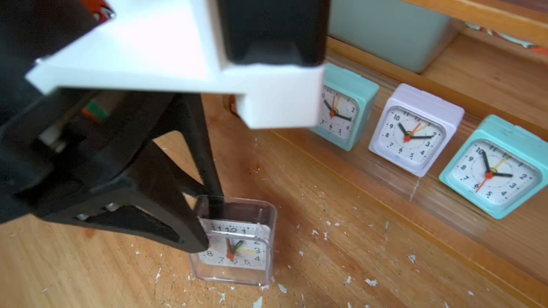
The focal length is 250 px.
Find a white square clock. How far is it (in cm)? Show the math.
Location: (419, 122)
Edges: (382, 111), (445, 145)
Span in the image = √((445 - 382)² + (145 - 111)²) = 72 px
Actual span ≈ 6.0 cm
Depth = focal length × actual span / span in the image = 250 × 6.0 / 72 = 20.8 cm
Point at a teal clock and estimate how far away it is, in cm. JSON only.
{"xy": [504, 165], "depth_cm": 20.4}
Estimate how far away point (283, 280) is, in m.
0.223
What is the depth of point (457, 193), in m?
0.261
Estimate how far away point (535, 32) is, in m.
0.129
